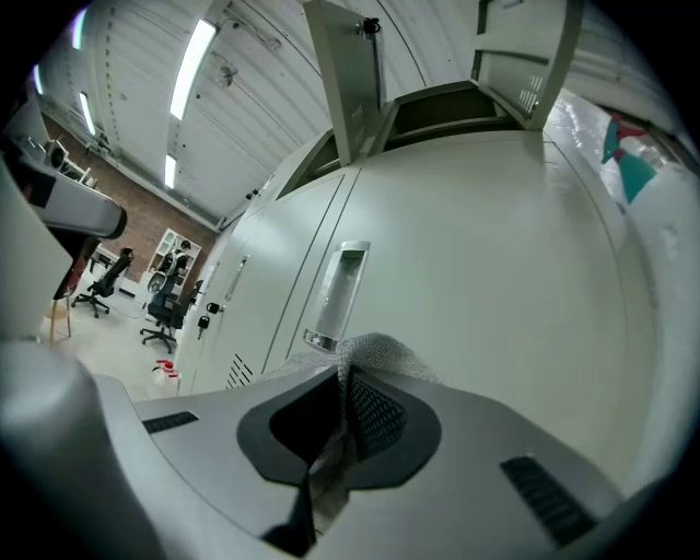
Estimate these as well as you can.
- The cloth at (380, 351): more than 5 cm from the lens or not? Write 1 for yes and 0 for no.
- 1
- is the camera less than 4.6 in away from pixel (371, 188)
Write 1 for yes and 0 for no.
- 0
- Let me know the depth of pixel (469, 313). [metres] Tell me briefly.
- From the lens, pixel (469, 313) is about 0.09 m away.
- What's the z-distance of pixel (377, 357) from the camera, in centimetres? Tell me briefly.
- Pixel (377, 357) sits 10 cm from the camera.
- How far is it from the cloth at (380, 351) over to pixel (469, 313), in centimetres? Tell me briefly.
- The direct distance between the cloth at (380, 351) and pixel (469, 313) works out to 6 cm.
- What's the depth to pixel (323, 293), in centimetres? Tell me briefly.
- The z-distance from the camera to pixel (323, 293) is 16 cm.
